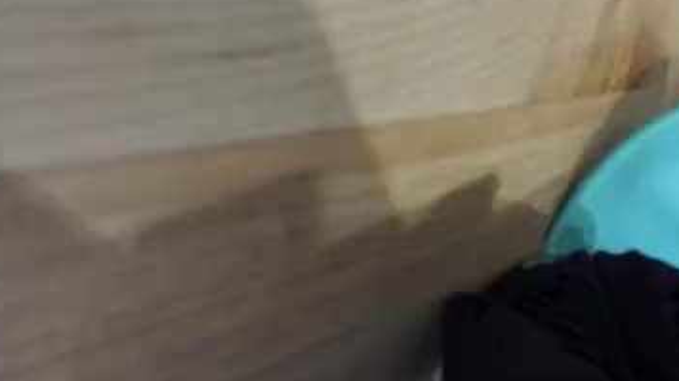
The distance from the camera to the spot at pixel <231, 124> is 9 centimeters.
